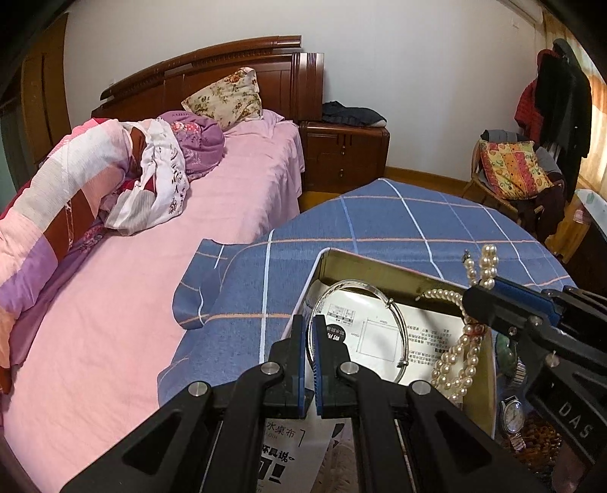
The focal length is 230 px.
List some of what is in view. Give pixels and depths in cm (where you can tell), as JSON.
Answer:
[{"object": "gold metal tin", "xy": [395, 270], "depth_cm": 17.7}, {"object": "thin silver bangle", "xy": [398, 322]}]

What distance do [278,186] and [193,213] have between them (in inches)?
12.27

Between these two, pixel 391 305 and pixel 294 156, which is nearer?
pixel 391 305

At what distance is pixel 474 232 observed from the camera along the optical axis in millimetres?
277

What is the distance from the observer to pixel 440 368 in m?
0.123

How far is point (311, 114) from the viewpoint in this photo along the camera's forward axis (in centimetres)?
122.1

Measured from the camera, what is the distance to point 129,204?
474 mm

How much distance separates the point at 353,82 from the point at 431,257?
1603 mm

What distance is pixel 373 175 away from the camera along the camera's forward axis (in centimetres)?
134.7

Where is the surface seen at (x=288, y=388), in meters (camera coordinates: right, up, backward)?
(-0.006, -0.043, -0.072)

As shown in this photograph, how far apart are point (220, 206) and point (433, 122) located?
5.608 feet

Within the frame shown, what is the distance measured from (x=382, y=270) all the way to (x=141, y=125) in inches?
35.04

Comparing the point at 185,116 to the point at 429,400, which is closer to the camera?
the point at 429,400

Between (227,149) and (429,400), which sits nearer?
(429,400)

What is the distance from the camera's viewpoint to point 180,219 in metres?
0.541

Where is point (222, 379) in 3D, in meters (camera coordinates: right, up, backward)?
(-0.059, -0.083, -0.145)

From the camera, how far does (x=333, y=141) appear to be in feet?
4.048

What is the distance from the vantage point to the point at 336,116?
4.068ft
